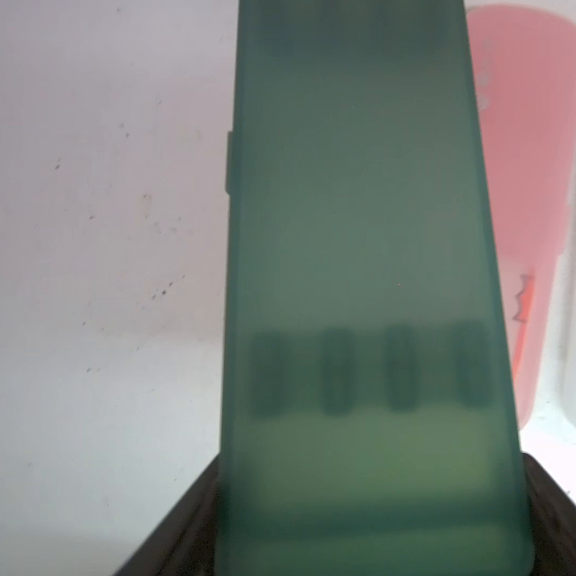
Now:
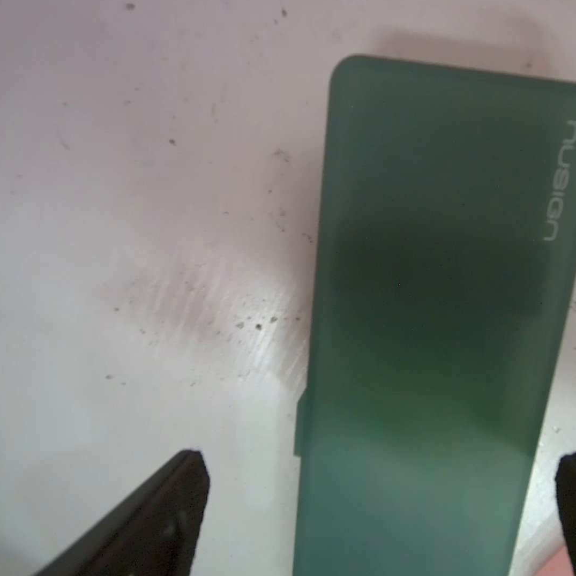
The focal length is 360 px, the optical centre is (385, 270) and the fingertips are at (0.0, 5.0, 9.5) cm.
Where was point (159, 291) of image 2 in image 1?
[111, 307]
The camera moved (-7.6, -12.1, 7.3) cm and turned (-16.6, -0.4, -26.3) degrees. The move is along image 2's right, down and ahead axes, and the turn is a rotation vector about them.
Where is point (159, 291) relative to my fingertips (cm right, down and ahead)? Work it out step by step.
In image 1: (111, 307)
Lens distortion: small
Without the rotation = (111, 307) rotated by (16.6, 0.4, 26.3) degrees = (135, 72)
Parallax in y = 72 - 291 = -219 px
Pixels from centre = 72 - 270 = -198 px
Depth = (focal length × move down - pixels from centre × move ahead) / parallax = (360 × (-12.1) - (-198) × 7.3) / (-219) = (-4356 - (-1445.4)) / (-219) = -2910.6 / (-219) = 13.3 cm
Right of the camera = (x - centre x) × depth / focal length = (159 - 385) × 13.3 / 360 = -8.3 cm
Down from the camera = (y - centre y) × depth / focal length = (291 - 270) × 13.3 / 360 = 0.8 cm
From the fingertips = (right, down, depth) - fingertips = (-8.3, 0.8, 13.3) - (0.0, 5.0, 9.5) = (-8.3, -4.2, 3.8) cm
Is that point where the fingertips would close? no
